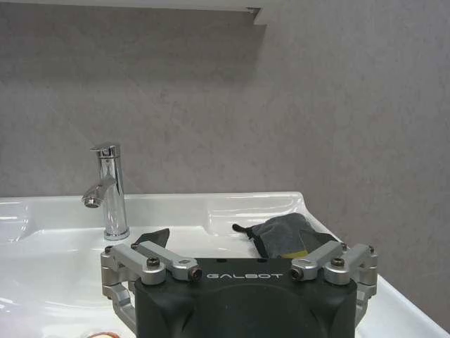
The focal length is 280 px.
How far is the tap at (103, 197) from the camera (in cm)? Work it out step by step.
Actual size ≈ 18.9 cm
Endpoints: (97, 145), (108, 239)
Apparent size = √((108 - 97)² + (239 - 145)²) = 95 px
Depth = focal length · actual size / apparent size = 280 · 18.9 / 95 = 55.7 cm
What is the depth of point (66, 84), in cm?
55.9
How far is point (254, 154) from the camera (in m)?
0.622
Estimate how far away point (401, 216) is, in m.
0.684
